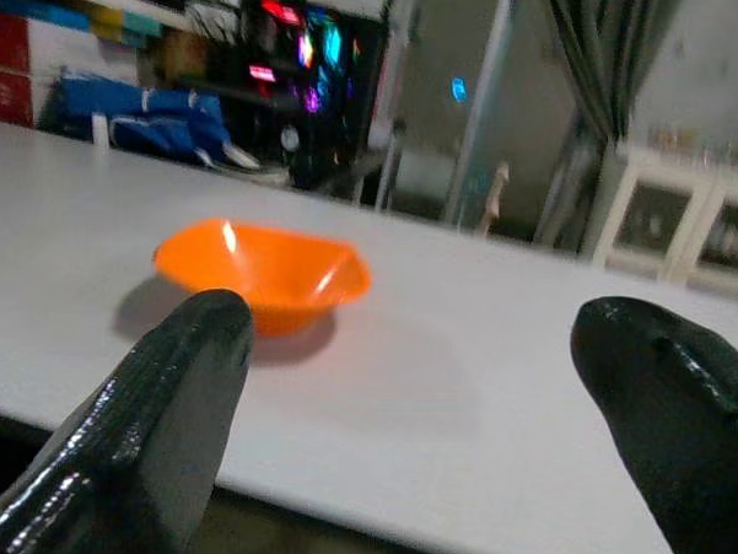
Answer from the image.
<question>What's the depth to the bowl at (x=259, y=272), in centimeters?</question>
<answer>47.6 cm</answer>
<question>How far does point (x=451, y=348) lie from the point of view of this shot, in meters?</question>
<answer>0.438 m</answer>
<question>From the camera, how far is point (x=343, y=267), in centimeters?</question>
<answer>46.8 cm</answer>
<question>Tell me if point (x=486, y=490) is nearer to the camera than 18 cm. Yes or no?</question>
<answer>no</answer>
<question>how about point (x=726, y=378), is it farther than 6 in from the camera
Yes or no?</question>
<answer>no</answer>
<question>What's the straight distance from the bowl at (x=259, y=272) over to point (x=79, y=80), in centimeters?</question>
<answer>77.2 cm</answer>
